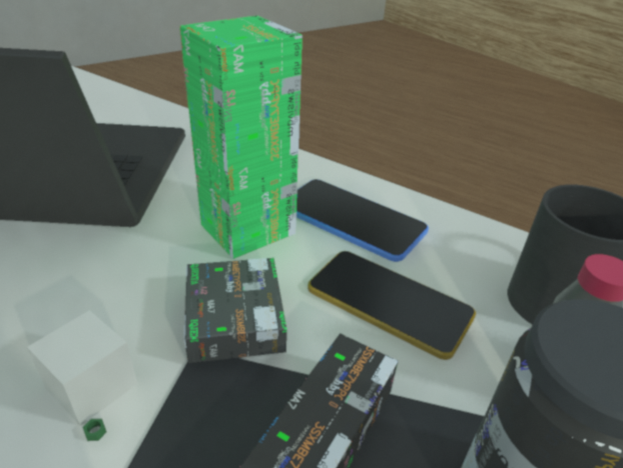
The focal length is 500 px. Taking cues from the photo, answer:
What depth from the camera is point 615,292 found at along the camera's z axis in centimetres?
30.1

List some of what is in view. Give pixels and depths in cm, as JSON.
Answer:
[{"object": "box", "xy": [233, 310], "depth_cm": 39.3}, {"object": "mug", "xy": [567, 246], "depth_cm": 38.5}, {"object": "phone", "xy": [394, 303], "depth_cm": 44.0}]

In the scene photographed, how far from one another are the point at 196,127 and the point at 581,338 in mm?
354

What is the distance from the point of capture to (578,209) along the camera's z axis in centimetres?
44.3

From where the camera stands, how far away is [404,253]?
499 millimetres

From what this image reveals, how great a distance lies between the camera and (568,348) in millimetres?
219

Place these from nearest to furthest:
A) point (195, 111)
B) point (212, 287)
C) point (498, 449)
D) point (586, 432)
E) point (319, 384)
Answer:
1. point (586, 432)
2. point (498, 449)
3. point (319, 384)
4. point (212, 287)
5. point (195, 111)

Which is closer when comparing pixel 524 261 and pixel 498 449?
pixel 498 449

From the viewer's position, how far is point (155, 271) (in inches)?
18.55

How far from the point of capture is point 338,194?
22.82 inches

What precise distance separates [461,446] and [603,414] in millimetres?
163

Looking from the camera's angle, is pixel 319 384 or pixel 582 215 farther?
pixel 582 215

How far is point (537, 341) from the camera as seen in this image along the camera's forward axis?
22.2 cm

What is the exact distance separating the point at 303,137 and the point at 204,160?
2111 millimetres

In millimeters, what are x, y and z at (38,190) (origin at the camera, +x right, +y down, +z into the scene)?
(-263, -42, 478)

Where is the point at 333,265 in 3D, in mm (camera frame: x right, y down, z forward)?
(22, 30, 477)

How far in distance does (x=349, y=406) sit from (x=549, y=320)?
14.1 cm

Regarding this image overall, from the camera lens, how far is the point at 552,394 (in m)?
0.211
